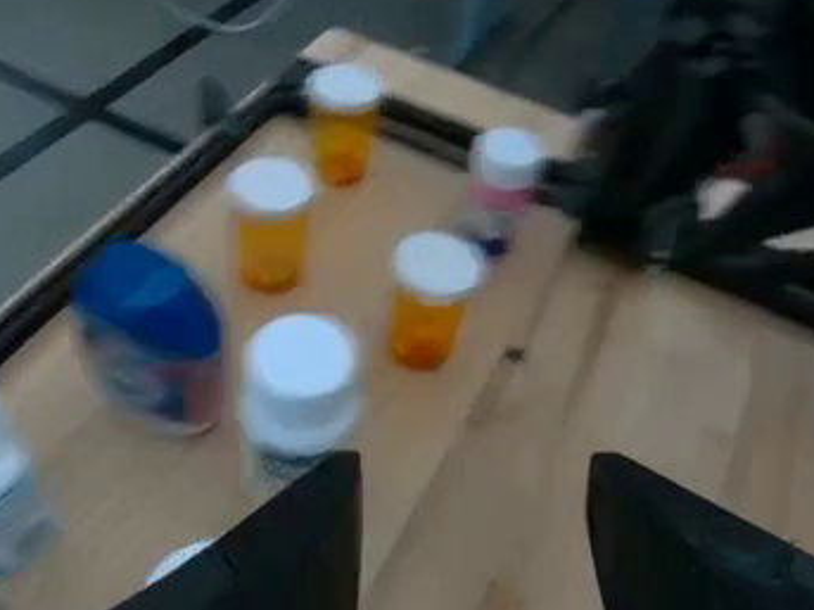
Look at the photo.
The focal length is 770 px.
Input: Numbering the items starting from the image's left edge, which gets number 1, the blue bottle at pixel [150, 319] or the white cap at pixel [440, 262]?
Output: the blue bottle
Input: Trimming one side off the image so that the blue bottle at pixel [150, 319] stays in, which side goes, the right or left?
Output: right
